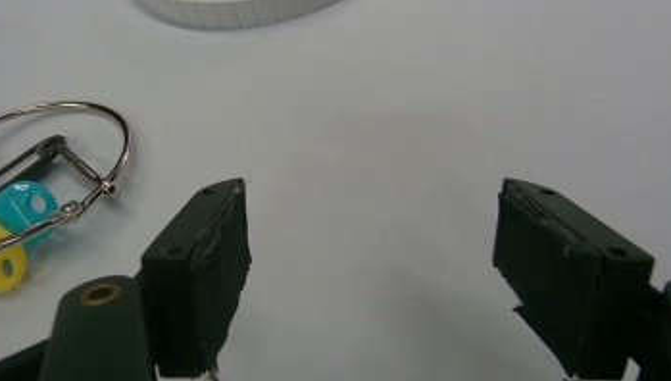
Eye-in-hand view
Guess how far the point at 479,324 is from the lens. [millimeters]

128

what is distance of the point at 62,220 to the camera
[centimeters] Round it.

14

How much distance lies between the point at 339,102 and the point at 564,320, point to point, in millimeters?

128

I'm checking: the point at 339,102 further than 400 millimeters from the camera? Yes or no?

No.

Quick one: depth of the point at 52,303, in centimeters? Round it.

15

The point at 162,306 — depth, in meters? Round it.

0.07

